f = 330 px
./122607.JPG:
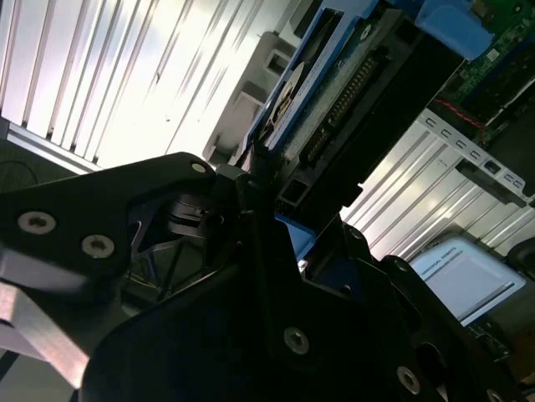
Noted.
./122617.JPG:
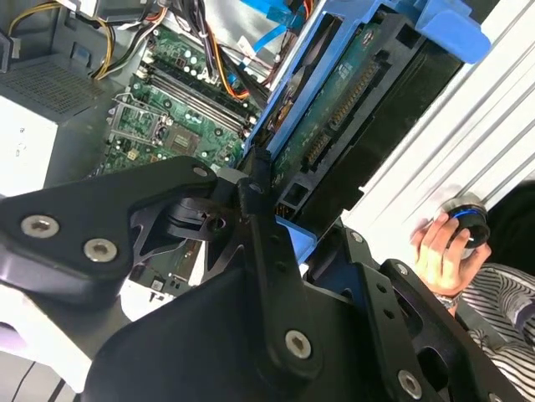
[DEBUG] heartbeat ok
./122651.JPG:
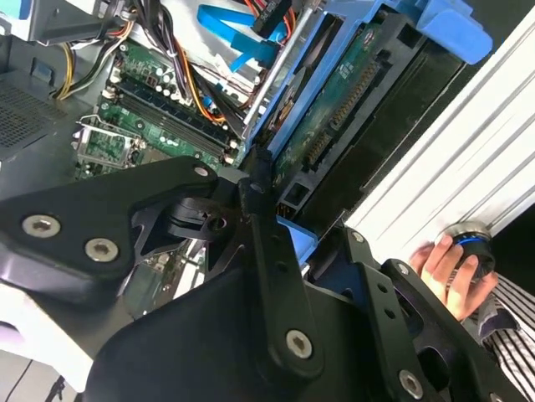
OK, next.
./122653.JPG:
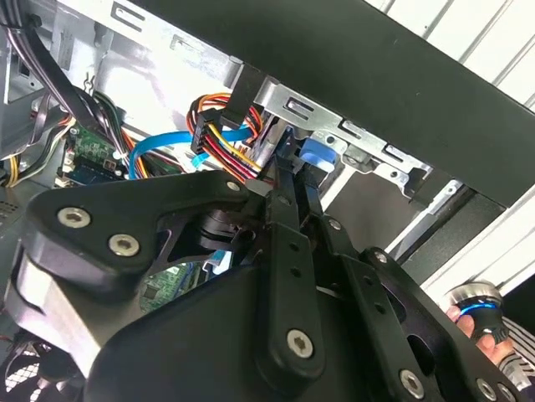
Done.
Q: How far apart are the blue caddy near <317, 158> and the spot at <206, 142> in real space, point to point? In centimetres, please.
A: ~5.3 centimeters.
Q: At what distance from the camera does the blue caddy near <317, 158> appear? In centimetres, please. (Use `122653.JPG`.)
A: ~14.9 centimeters.
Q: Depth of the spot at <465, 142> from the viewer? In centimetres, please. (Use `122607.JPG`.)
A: ~34.6 centimeters.
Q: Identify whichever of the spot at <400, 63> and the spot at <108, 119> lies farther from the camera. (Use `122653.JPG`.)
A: The spot at <108, 119>.
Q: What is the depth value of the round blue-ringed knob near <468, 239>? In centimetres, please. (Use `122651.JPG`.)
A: ~43.8 centimeters.
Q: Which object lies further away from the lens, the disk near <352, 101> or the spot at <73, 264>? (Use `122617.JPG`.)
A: The disk near <352, 101>.
